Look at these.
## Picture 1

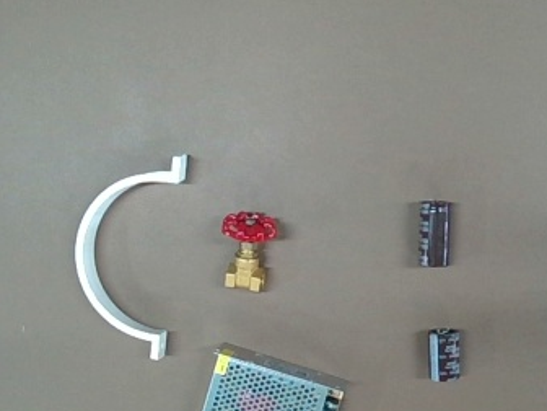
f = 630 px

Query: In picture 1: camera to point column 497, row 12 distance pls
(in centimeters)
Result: 58.7 centimetres
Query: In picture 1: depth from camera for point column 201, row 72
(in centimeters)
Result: 63.2 centimetres
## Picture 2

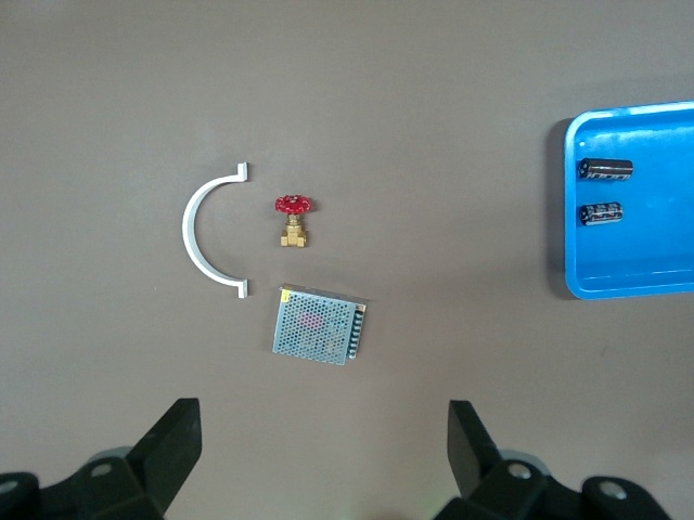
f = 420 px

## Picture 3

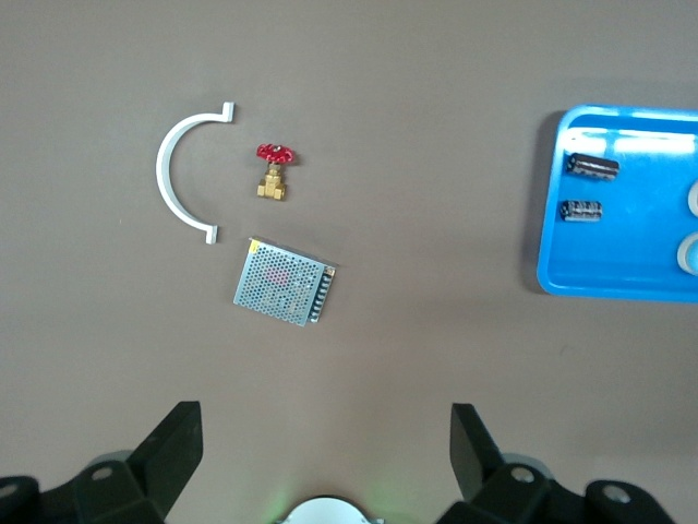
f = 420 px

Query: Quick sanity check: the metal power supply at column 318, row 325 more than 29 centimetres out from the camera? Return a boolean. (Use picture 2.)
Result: true
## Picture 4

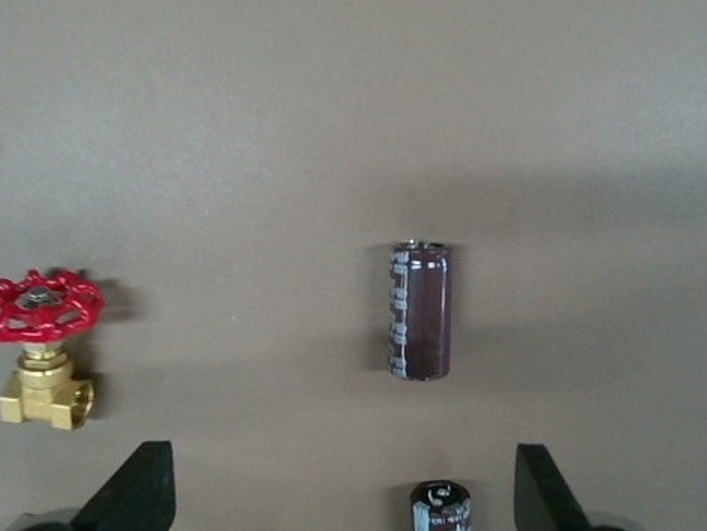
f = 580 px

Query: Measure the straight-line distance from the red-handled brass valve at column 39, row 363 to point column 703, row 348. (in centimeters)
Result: 32.6 centimetres
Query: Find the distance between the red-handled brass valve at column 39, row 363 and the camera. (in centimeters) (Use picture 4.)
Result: 27.4 centimetres
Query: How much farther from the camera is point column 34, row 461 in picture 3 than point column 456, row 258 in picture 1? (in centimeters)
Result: 10.6 centimetres
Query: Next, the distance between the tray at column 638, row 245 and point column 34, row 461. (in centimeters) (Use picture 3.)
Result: 103.1 centimetres
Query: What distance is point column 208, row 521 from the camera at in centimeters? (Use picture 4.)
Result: 31.2 centimetres
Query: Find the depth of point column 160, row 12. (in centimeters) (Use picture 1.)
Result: 63.6 centimetres
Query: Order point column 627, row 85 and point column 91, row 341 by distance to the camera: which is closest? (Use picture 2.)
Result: point column 627, row 85
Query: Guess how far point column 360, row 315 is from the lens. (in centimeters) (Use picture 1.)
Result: 61.7 centimetres
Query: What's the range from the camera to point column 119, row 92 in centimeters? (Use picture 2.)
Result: 60.6 centimetres
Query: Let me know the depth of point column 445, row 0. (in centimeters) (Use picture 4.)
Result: 26.9 centimetres
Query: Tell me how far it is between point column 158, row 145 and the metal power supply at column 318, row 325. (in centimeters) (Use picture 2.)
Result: 35.6 centimetres
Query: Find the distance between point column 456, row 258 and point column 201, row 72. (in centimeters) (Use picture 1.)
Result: 30.5 centimetres
